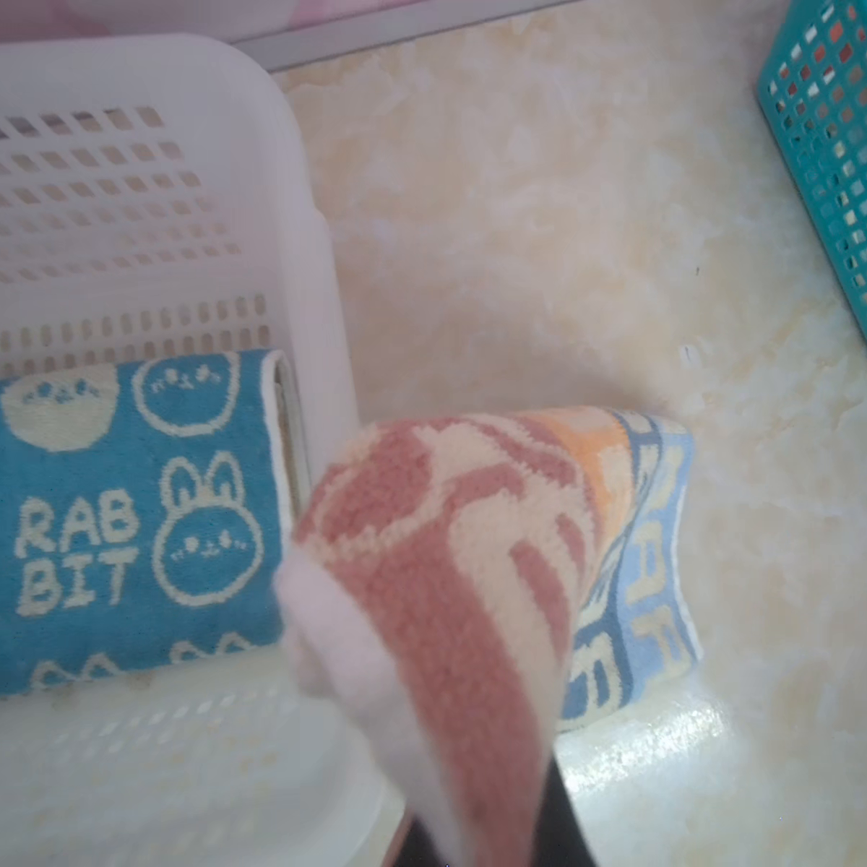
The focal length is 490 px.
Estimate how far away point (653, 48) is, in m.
0.30
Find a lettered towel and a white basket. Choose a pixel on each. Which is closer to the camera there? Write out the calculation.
Lettered towel: pixel (53, 519), depth: about 22.5 cm
White basket: pixel (67, 209), depth: about 20.4 cm
Depths: 20.4 < 22.5
Closer to the camera: white basket
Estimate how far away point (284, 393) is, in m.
0.24
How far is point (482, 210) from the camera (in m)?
0.28
